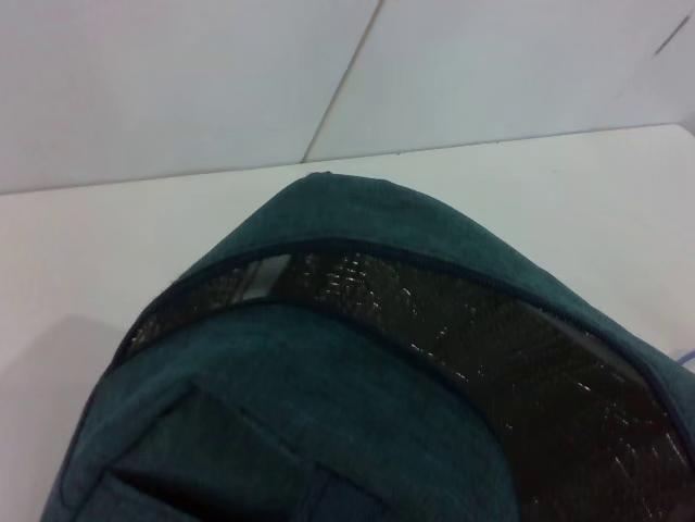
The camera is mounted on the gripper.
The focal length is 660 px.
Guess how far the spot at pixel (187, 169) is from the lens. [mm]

447 mm

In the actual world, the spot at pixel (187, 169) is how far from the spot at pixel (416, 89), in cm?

18.2 cm

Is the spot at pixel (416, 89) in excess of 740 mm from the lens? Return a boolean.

false

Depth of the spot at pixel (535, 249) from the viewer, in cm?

55.9 cm

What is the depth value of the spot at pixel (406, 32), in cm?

43.8 cm

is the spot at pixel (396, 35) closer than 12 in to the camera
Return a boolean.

false

